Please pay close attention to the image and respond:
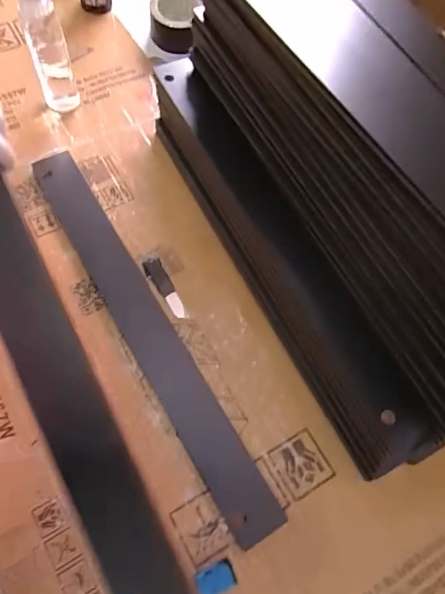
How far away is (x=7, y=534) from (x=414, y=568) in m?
0.46

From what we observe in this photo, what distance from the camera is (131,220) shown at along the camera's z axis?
1.989 ft

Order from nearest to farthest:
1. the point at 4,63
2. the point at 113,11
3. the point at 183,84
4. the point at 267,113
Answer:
1. the point at 267,113
2. the point at 183,84
3. the point at 4,63
4. the point at 113,11

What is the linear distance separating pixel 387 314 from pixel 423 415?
0.11 meters

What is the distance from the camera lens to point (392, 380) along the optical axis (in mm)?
455

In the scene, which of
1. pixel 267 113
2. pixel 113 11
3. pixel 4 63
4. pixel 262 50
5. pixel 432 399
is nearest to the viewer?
pixel 432 399

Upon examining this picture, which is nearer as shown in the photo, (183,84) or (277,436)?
(277,436)

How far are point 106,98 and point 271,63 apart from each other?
347 mm

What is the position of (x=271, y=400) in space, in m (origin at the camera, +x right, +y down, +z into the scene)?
(0.061, 0.133, 0.511)

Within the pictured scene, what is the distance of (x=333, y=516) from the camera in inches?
18.36

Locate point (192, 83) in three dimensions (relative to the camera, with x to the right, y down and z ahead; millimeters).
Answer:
(-49, -333, 645)

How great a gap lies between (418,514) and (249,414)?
0.23 metres

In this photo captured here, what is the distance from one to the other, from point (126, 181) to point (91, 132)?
0.372 ft

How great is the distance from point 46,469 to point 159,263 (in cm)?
30.3

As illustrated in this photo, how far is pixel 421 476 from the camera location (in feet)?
1.64

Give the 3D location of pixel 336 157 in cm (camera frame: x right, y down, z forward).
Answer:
(12.0, -14.7, 44.2)

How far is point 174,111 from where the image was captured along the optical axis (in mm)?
608

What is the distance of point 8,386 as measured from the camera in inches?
18.82

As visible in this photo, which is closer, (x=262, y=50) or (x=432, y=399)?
(x=432, y=399)

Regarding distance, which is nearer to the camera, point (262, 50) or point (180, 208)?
point (262, 50)

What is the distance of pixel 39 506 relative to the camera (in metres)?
0.43

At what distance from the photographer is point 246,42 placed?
0.49 m

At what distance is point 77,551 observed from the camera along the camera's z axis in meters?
0.42
